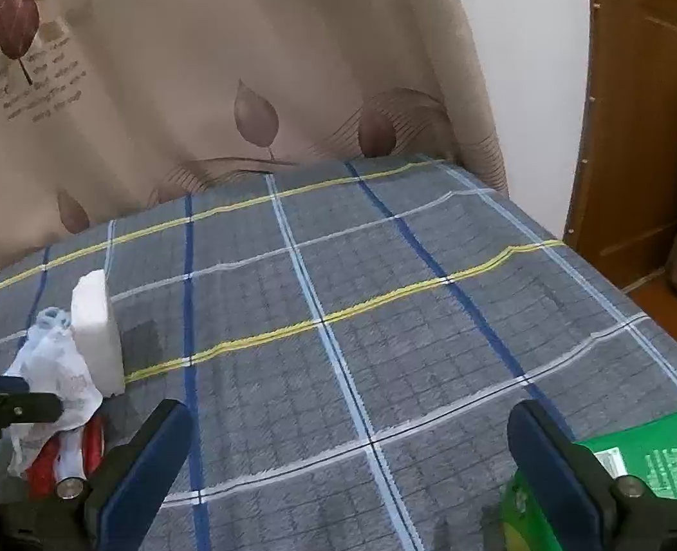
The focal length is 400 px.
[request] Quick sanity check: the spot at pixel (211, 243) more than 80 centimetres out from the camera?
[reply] nope
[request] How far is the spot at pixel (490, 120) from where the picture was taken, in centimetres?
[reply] 42.2 centimetres
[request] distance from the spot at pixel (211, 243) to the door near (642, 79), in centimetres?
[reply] 89.1 centimetres
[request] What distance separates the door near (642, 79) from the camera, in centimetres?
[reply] 58.4 centimetres
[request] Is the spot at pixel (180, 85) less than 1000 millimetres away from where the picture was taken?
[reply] yep
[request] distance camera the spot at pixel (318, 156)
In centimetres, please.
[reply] 50.9 centimetres
